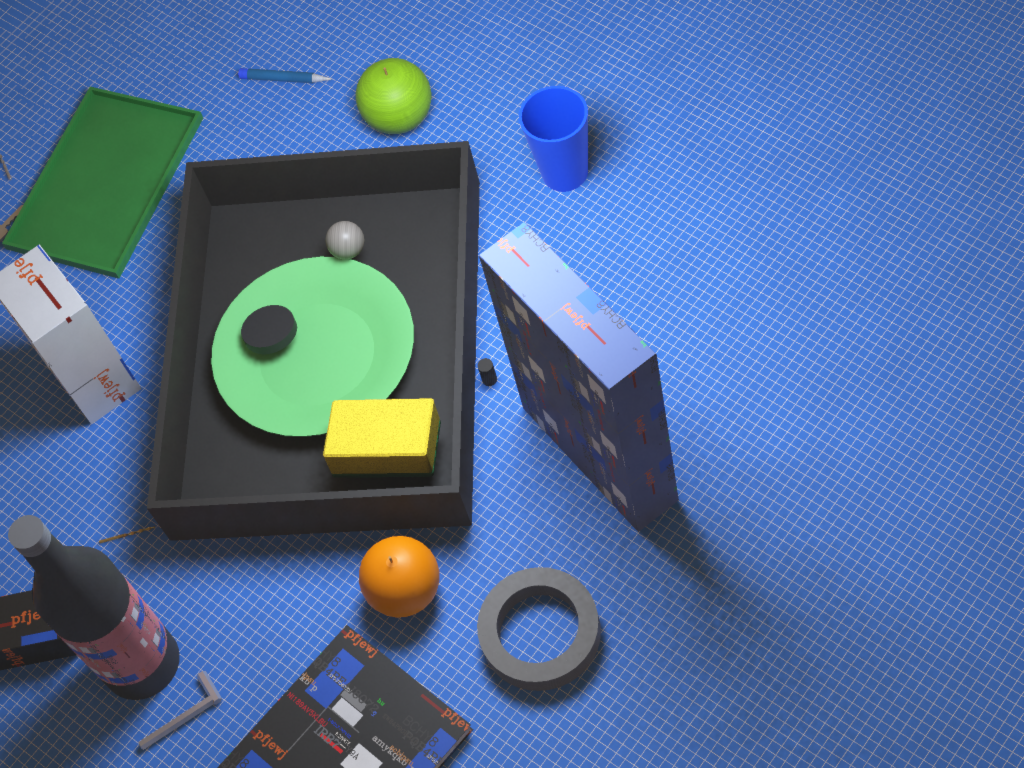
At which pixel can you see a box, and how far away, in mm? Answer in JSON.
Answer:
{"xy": [65, 334], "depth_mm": 1813}

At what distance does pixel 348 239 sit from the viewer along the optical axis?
193.4cm

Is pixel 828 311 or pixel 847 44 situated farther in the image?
pixel 847 44

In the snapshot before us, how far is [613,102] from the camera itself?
6.692 ft

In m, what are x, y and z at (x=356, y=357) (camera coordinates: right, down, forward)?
(-0.158, -0.027, 1.923)

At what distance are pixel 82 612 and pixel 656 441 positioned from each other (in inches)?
20.40

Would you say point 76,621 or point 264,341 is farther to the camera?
point 264,341

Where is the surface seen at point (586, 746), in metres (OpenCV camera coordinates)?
(0.067, 0.325, 1.700)

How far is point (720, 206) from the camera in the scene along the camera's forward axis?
77.02 inches

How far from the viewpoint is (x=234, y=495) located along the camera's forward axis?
1.870 m

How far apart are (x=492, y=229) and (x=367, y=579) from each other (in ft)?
1.418

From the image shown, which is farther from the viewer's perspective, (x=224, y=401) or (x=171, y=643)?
(x=224, y=401)

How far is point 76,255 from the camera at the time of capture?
2039mm

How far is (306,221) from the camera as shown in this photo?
2.018 metres

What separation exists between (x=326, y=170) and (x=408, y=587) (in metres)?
0.491

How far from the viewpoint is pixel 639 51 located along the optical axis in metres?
2.068

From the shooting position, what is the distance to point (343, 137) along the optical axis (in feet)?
6.787

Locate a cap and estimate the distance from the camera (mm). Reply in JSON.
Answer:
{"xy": [487, 372], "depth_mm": 1868}

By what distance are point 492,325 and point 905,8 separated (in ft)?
1.888
